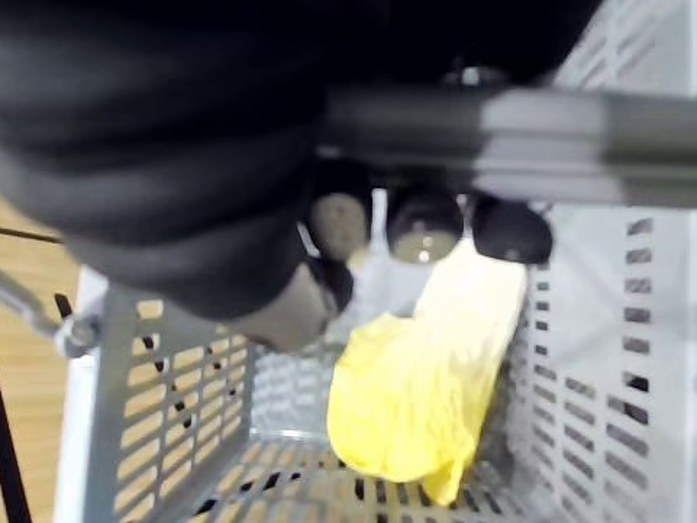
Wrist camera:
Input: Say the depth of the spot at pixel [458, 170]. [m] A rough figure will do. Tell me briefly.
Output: The camera sees the spot at pixel [458, 170] at a depth of 0.07 m.
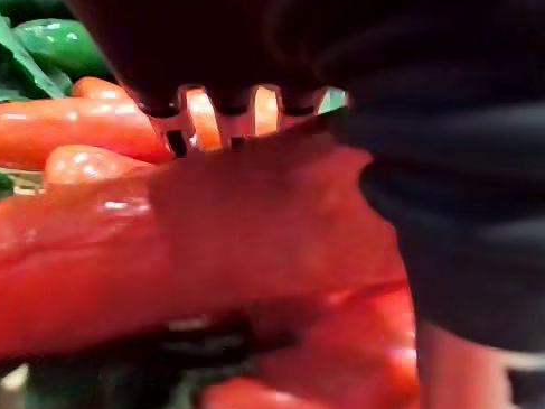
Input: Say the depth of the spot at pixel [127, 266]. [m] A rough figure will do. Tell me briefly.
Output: The camera sees the spot at pixel [127, 266] at a depth of 0.11 m.
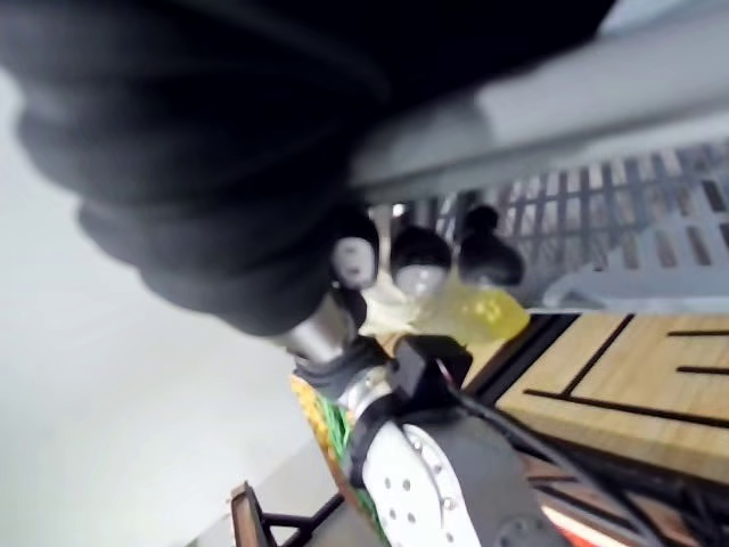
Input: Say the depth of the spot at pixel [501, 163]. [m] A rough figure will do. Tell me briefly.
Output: The camera sees the spot at pixel [501, 163] at a depth of 0.06 m.
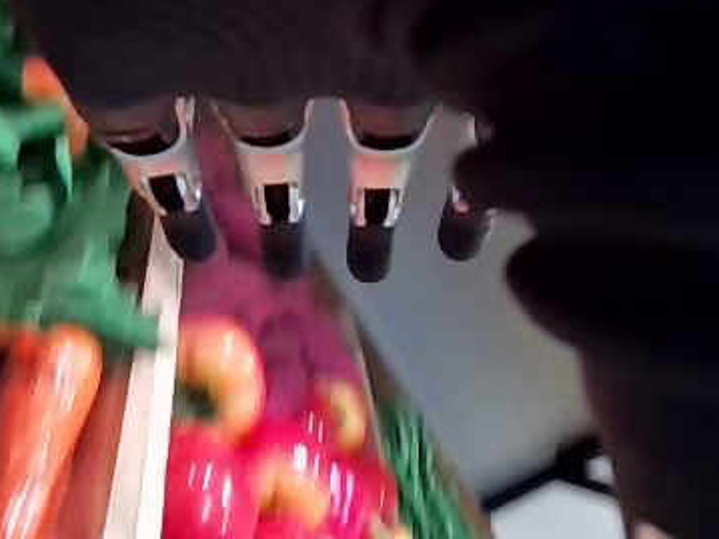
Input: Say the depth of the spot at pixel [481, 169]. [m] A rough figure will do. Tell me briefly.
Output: The camera sees the spot at pixel [481, 169] at a depth of 0.07 m.
